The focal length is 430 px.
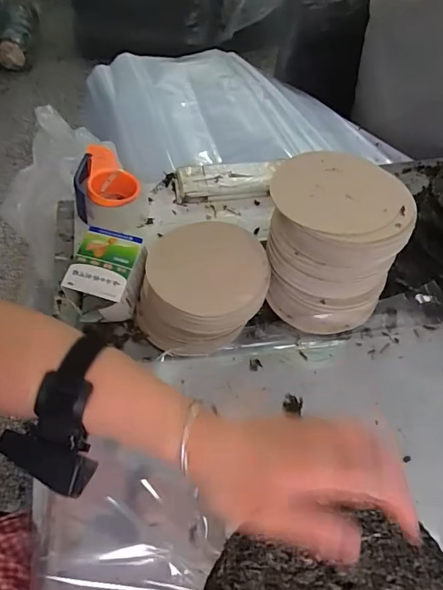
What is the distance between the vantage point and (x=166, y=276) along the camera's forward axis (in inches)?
22.20

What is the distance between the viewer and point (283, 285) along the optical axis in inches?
22.31

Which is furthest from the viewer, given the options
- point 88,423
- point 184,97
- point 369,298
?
point 184,97

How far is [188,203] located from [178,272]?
19.2 cm

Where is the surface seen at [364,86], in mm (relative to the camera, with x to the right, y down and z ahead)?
(380, -554, 1145)

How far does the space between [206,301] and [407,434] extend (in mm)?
287

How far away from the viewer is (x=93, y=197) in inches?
25.32

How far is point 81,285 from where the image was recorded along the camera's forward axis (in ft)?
1.811

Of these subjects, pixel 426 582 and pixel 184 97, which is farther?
pixel 184 97

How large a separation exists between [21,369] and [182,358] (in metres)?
0.267

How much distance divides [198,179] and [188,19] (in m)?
1.632

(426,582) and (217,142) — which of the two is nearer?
(426,582)

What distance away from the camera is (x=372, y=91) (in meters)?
1.112

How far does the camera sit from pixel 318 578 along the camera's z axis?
1.125 ft

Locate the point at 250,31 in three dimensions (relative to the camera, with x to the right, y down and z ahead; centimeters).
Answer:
(14.6, -134.4, 219.8)

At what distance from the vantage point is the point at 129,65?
114.1 centimetres

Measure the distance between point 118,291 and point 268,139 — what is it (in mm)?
579

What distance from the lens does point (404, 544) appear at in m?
0.349

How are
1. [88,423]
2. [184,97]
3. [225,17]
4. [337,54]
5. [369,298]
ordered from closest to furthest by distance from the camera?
[88,423]
[369,298]
[184,97]
[337,54]
[225,17]

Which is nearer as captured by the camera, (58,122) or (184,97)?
(58,122)

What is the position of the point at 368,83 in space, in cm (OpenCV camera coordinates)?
(38.1, -54.9, 111.8)

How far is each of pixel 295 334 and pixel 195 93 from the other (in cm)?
73.7

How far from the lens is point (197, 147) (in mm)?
1046
